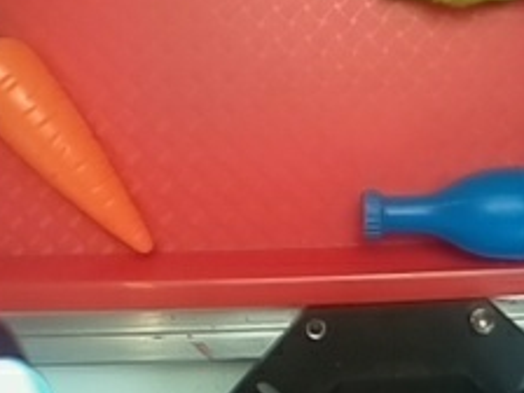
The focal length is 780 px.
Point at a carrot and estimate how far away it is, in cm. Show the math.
Location: (40, 120)
Endpoints: (5, 141), (62, 89)
Size in the image = sqrt((62 - 5)^2 + (141 - 89)^2) = 77 px
Real size ≈ 3.0 cm
Distance = focal length * real size / size in the image = 780 * 3.0 / 77 = 30.4 cm
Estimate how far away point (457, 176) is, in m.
0.311
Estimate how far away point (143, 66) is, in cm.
31.3
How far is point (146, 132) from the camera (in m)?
0.311
